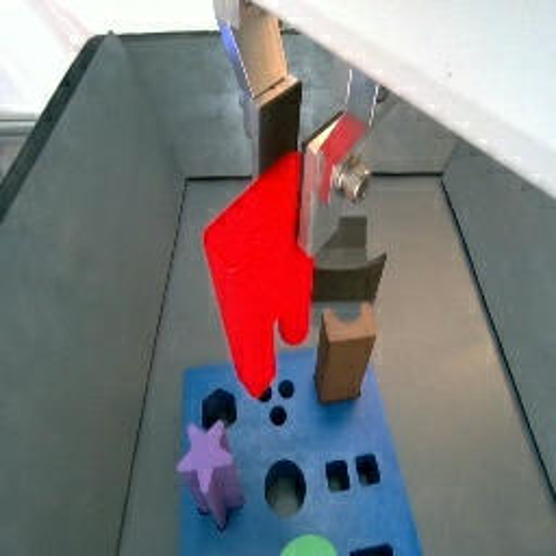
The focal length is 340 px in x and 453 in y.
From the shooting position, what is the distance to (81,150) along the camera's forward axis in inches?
19.26

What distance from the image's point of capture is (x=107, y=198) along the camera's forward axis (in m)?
0.498

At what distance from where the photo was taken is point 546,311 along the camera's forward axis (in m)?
0.448

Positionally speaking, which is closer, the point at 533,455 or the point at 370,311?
the point at 370,311

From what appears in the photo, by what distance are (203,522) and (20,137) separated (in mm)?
804

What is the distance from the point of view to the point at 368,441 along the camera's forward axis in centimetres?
36.9

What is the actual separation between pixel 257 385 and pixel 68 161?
0.420m

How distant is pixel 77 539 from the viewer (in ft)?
1.107

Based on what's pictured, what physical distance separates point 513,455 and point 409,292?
205 millimetres

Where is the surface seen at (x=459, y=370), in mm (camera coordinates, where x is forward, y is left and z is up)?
(463, -258, -93)

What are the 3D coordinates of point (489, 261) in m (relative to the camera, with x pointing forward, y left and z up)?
(0.526, -0.340, 0.022)

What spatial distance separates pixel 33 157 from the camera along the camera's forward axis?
441 millimetres

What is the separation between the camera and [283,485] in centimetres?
38.9

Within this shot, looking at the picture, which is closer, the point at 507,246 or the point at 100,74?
the point at 507,246

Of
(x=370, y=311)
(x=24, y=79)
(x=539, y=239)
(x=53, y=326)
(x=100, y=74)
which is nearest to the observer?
(x=370, y=311)

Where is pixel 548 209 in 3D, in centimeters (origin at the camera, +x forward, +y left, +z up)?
(49.2, -40.5, 7.8)

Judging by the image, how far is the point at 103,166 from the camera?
511 millimetres

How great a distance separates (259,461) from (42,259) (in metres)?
0.308

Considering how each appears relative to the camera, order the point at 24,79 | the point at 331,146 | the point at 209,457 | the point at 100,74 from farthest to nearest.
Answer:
the point at 24,79
the point at 100,74
the point at 209,457
the point at 331,146

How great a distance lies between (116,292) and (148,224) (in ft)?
0.378

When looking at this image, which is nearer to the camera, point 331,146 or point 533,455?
point 331,146

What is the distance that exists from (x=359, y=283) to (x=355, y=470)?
209 mm

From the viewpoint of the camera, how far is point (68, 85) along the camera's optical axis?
0.541m
